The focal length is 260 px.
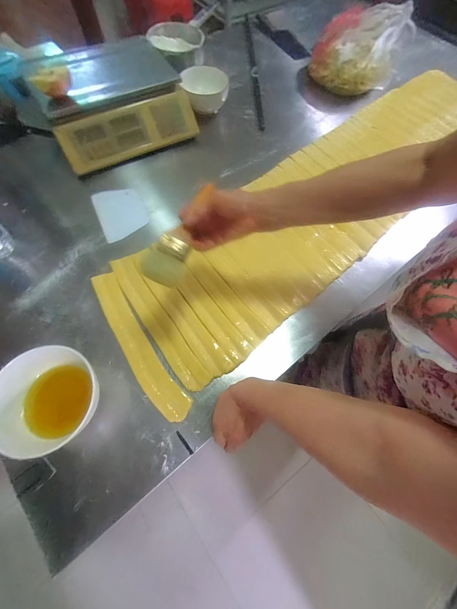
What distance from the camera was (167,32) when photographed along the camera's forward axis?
80.5cm

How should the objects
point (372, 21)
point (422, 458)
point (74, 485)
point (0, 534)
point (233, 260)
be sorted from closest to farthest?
point (422, 458) → point (74, 485) → point (233, 260) → point (372, 21) → point (0, 534)

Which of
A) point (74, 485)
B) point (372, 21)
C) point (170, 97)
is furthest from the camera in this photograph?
point (372, 21)

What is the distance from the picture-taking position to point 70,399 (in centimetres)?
42.1

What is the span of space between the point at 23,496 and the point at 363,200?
63.9 centimetres

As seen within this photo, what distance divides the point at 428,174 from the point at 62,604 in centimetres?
190.4

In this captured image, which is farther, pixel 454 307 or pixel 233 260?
pixel 233 260

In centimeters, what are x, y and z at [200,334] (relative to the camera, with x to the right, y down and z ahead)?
(-5.4, 5.6, 48.7)

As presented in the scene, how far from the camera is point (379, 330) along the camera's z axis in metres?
0.384

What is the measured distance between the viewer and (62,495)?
15.12 inches

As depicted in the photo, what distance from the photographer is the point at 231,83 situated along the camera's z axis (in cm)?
81.2

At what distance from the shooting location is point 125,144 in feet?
2.125

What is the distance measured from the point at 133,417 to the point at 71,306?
0.252 m

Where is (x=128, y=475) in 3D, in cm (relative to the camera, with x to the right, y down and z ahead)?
(-15.6, 26.5, 40.0)

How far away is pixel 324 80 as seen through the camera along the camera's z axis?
806 millimetres

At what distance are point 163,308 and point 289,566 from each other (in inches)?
50.94

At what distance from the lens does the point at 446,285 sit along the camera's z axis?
21.8 centimetres

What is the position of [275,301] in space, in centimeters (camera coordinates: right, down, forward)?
(9.6, -0.7, 52.2)

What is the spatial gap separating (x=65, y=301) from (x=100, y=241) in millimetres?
151

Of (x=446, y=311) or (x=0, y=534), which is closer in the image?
(x=446, y=311)

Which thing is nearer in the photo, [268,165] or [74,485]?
[74,485]

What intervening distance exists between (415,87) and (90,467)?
1.317 metres

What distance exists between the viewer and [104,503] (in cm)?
38.3
